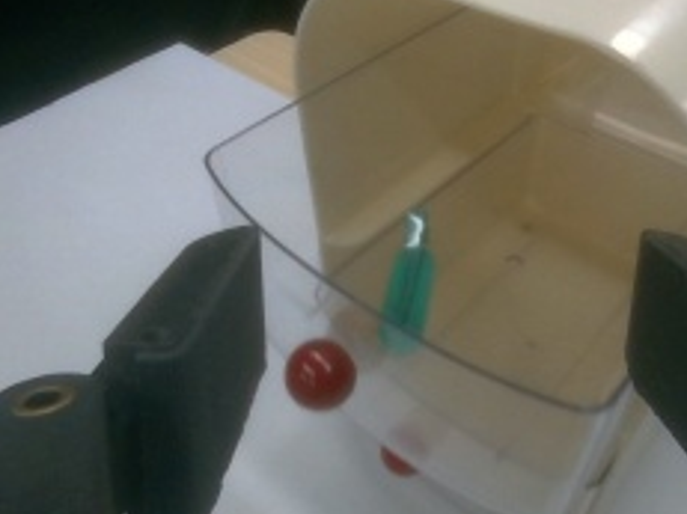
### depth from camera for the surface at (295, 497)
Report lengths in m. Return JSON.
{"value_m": 0.289}

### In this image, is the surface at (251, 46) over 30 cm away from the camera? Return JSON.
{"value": true}

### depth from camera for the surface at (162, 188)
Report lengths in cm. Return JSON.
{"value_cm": 43.2}

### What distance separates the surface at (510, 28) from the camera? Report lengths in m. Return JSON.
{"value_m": 0.265}

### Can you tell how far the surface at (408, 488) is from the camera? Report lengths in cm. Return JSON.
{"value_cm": 28.8}

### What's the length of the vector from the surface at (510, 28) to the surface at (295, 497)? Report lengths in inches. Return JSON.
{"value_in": 8.8}

